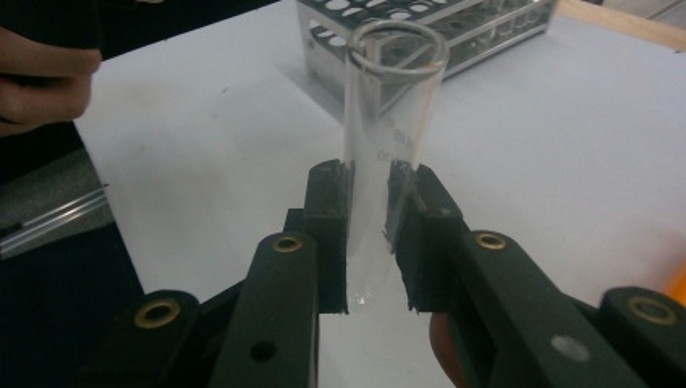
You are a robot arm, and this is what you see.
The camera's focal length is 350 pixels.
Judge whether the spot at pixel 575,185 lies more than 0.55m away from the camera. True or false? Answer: False.
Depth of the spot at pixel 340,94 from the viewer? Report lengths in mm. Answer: 314mm.
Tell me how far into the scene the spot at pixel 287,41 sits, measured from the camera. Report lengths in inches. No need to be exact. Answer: 16in.
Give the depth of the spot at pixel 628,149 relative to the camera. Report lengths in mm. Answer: 260mm.
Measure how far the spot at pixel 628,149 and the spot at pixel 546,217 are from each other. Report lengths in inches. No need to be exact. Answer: 4in.
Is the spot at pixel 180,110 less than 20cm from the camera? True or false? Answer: False.
